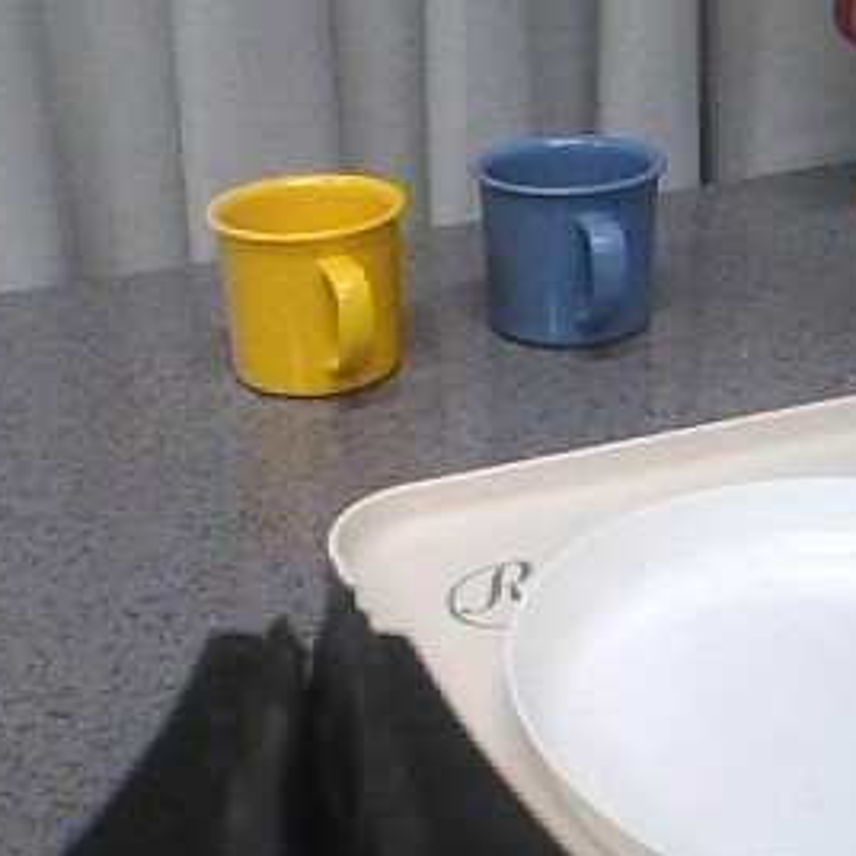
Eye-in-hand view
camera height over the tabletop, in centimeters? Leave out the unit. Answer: 24.3
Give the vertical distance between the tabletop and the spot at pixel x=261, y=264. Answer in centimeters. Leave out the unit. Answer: 5.5
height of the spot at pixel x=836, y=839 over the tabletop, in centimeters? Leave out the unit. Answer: 0.0
